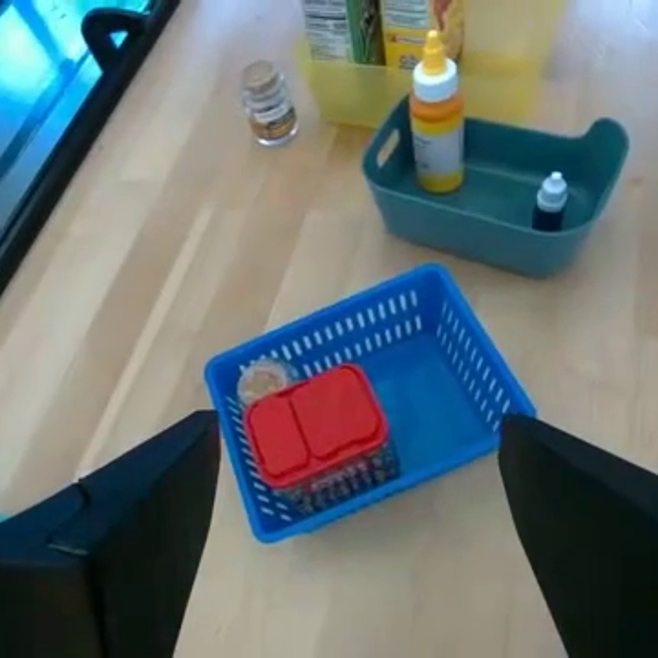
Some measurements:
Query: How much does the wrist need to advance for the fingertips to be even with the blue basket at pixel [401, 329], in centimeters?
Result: 25.9 centimeters
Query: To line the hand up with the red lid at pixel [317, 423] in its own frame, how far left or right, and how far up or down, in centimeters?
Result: 0.4 centimeters to the left, 8.1 centimeters down
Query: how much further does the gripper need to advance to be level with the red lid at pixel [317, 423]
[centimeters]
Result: 15.6 centimeters
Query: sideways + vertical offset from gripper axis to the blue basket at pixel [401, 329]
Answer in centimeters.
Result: 5.1 centimeters to the right, 7.0 centimeters down
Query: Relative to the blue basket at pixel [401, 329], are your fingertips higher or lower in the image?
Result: lower
